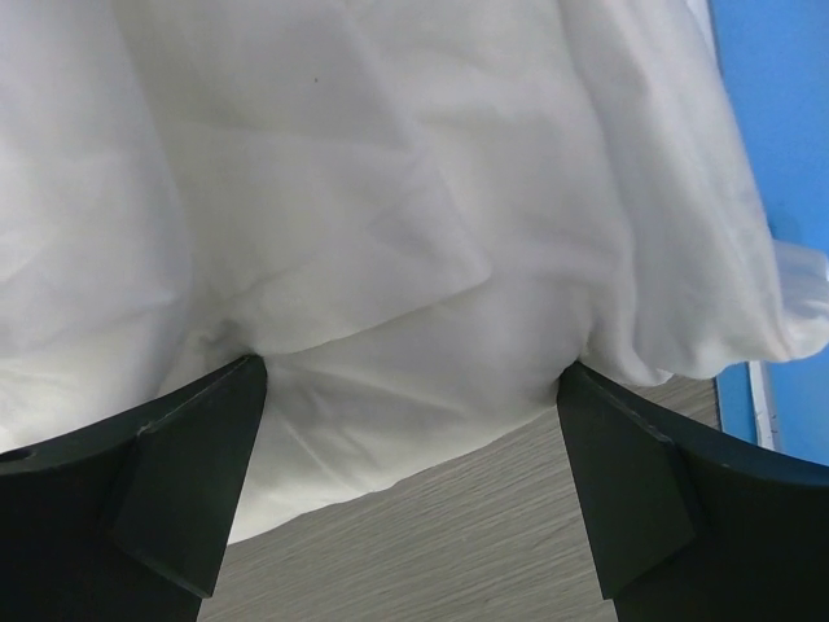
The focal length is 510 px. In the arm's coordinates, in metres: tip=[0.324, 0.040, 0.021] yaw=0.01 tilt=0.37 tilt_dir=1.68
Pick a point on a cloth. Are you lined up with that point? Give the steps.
Cloth: at (442, 201)
Where the gripper would land: (406, 371)
Gap right in the image ≈ 0.008 m
Gap up in the image ≈ 0.050 m
Image right, in the arm's axes = (cos(yaw), sin(yaw)) = (cos(0.01), sin(0.01)) = (1.000, 0.010)
Image up, in the arm's axes = (-sin(yaw), cos(yaw)) = (-0.010, 1.000)
Move = gap right · image right + gap up · image up = 0.008 · (1.000, 0.010) + 0.050 · (-0.010, 1.000) = (0.007, 0.050) m
New position = tip + move = (0.324, 0.040) + (0.007, 0.050) = (0.331, 0.090) m
Distance to move = √(0.007² + 0.050²) = 0.050 m
Lined up (within 0.02 m)? 0.050 ≥ 0.02, so no
